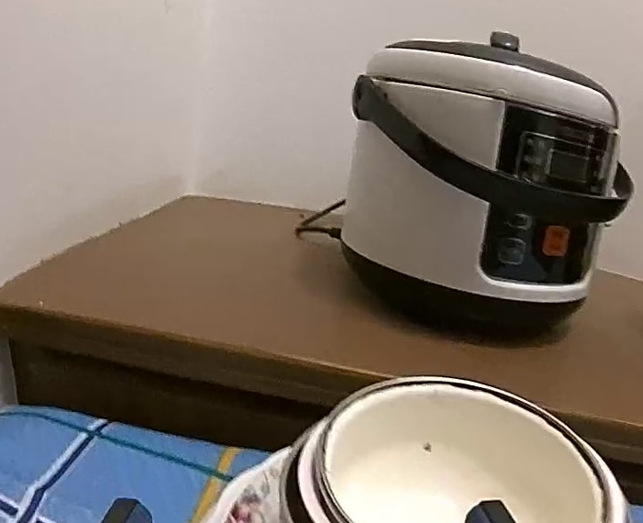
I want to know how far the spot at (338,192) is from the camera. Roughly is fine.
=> It's 0.71 metres away.
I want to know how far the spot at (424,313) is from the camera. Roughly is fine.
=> It's 0.40 metres away.
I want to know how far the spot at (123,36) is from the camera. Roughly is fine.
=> It's 0.48 metres away.
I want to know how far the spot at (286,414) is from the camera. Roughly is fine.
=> It's 0.34 metres away.
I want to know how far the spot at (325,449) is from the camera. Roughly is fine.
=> It's 0.18 metres away.
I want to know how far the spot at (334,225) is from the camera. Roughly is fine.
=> It's 0.63 metres away.
